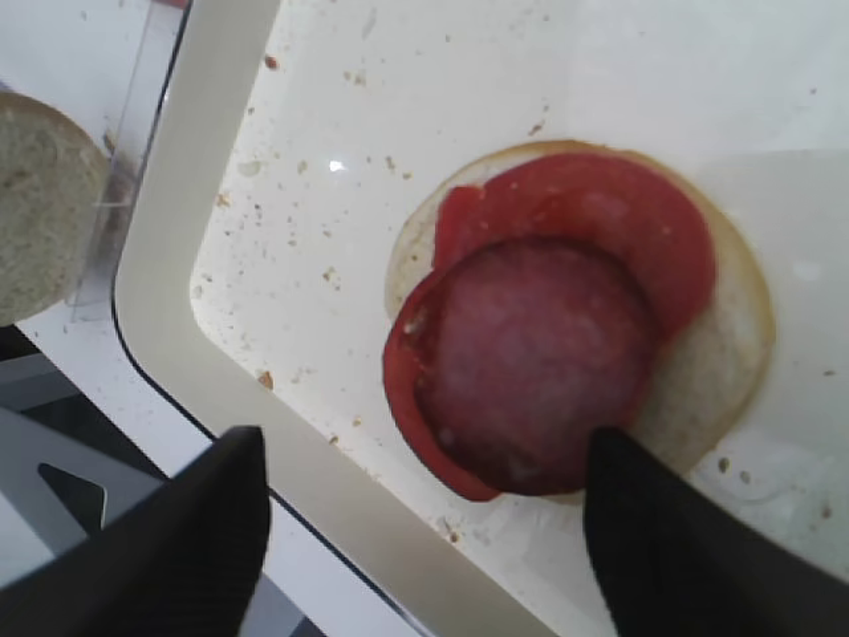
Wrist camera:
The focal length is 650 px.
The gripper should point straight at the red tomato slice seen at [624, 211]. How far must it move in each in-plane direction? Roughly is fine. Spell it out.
right by four centimetres / up by four centimetres

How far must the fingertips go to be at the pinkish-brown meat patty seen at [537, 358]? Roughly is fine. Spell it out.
four centimetres

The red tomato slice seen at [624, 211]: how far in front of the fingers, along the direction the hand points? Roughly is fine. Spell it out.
three centimetres

